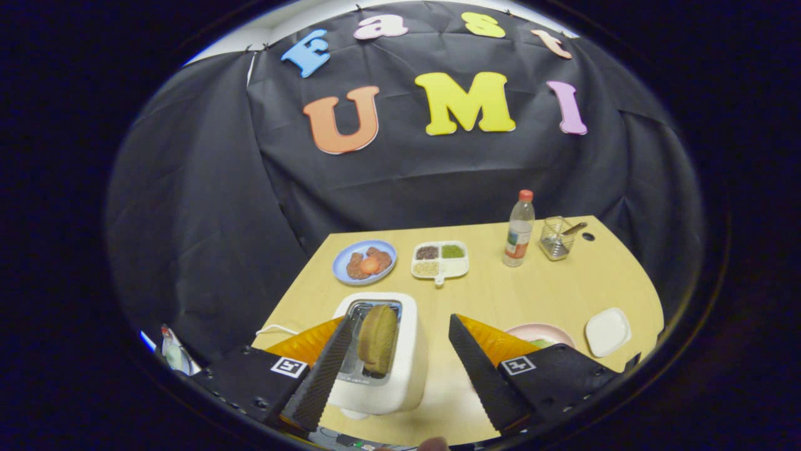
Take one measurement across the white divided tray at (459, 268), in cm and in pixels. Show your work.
Real size ≈ 16.1 cm
Opposite edges: (411, 265), (468, 261)
Size in pixels = √((468 − 411)² + (265 − 261)²) = 57 px
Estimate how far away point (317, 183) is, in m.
0.783
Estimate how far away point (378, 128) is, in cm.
68.5
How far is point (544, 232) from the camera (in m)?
0.509
